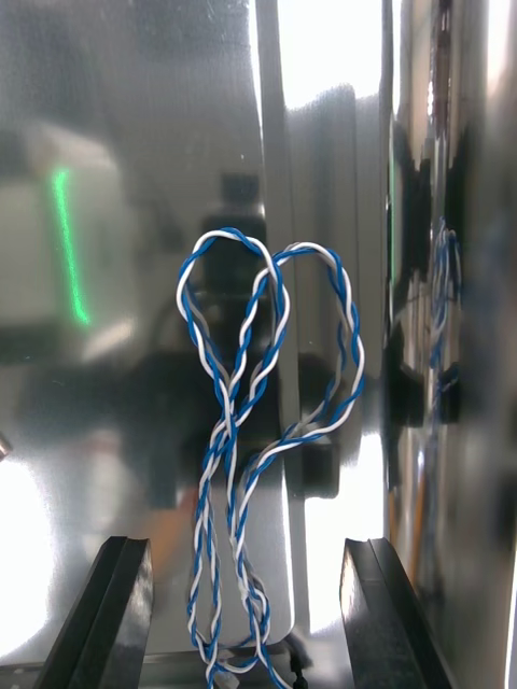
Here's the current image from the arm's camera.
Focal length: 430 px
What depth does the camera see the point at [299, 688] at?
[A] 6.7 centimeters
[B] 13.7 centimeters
[B] 13.7 centimeters
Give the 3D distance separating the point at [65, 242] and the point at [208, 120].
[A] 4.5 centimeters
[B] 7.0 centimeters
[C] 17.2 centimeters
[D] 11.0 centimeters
[A] 4.5 centimeters
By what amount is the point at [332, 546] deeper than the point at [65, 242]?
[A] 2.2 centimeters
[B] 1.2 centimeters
[A] 2.2 centimeters
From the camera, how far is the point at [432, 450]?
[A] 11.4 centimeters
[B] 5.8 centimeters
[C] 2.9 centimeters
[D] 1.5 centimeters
[A] 11.4 centimeters
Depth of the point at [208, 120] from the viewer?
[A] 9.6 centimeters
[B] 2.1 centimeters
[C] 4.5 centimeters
[A] 9.6 centimeters
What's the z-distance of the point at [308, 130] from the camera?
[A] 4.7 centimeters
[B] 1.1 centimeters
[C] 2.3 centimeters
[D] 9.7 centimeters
[D] 9.7 centimeters
